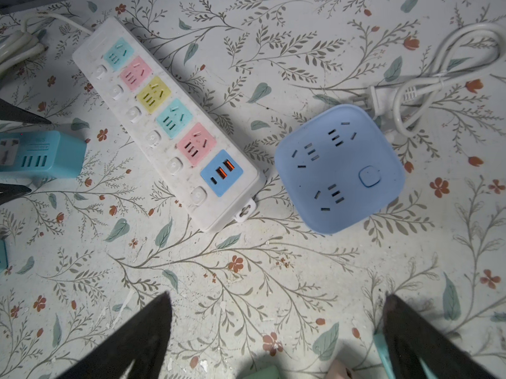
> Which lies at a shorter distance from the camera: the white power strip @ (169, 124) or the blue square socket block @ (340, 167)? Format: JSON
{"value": "blue square socket block"}
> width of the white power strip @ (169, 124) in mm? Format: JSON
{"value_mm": 75}
